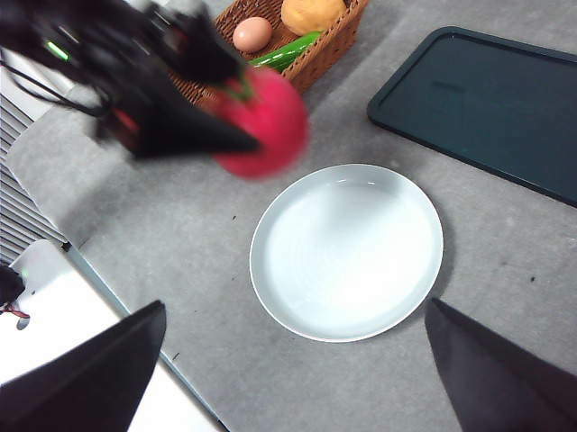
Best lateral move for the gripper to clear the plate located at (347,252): left.
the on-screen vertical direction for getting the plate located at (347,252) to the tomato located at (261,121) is up
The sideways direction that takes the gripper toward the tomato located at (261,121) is left.
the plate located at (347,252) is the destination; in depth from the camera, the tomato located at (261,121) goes farther
